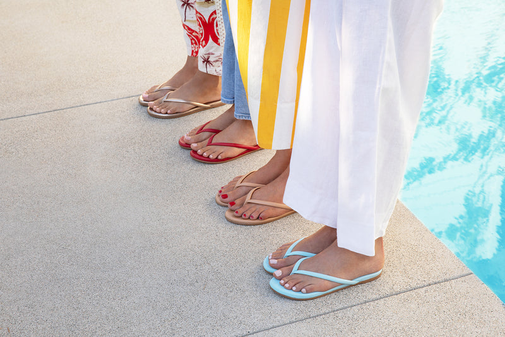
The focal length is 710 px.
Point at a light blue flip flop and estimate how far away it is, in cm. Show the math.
Pixel: (322, 276)
Endpoints: (271, 287), (380, 275)
Apparent span = √((380 − 271)² + (287 − 275)²) = 110 px
Physical span ≈ 24.3 cm
Depth = focal length × physical span / apparent span = 710 × 24.3 / 110 = 156.8 cm
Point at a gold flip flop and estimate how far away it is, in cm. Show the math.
Pixel: (186, 112)
Endpoints: (147, 112), (224, 104)
Apparent span = √((224 − 147)² + (112 − 104)²) = 77 px
Physical span ≈ 24.5 cm
Depth = focal length × physical span / apparent span = 710 × 24.5 / 77 = 225.9 cm
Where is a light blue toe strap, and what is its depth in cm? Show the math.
Pixel: (332, 277)
Endpoints: (293, 270), (379, 274)
Apparent span = √((379 − 293)² + (274 − 270)²) = 86 px
Physical span ≈ 19.1 cm
Depth = focal length × physical span / apparent span = 710 × 19.1 / 86 = 157.7 cm
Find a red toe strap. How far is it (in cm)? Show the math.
Pixel: (231, 145)
Endpoints: (207, 141), (259, 148)
Apparent span = √((259 − 207)² + (148 − 141)²) = 52 px
Physical span ≈ 14.9 cm
Depth = focal length × physical span / apparent span = 710 × 14.9 / 52 = 203.4 cm
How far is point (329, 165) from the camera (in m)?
1.511
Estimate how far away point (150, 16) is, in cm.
302.7
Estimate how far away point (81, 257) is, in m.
1.702
